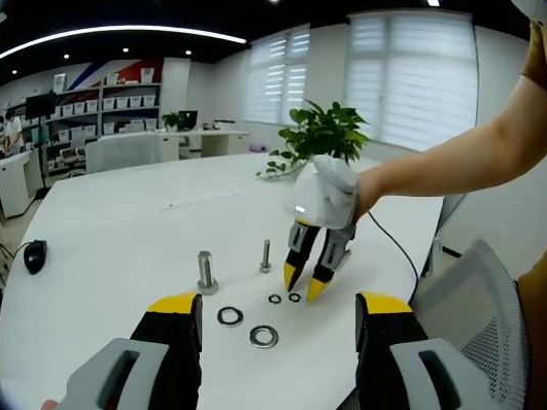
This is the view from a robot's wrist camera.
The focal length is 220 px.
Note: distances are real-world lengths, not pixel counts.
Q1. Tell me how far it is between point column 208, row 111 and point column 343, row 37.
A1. 3.79 m

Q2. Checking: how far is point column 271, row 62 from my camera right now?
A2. 3.28 m

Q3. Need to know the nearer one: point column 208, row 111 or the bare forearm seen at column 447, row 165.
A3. The bare forearm seen at column 447, row 165

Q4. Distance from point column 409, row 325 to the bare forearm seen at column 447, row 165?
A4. 0.26 m

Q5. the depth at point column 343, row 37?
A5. 2.18 m

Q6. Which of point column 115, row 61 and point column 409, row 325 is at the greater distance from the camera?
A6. Point column 115, row 61

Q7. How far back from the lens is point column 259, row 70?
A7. 3.55 m

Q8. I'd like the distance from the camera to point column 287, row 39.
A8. 2.90 m

